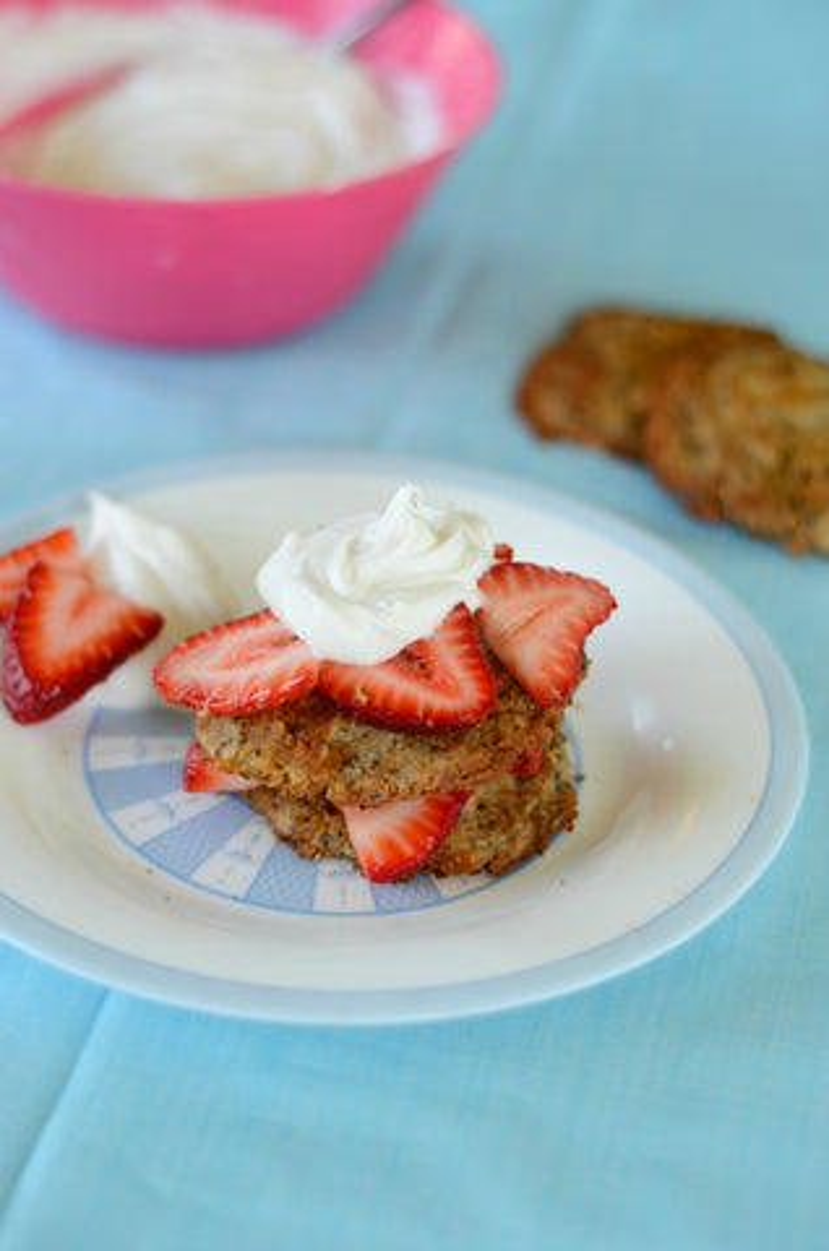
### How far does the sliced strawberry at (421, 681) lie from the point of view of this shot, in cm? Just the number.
53

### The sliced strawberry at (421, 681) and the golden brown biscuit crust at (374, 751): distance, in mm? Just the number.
20

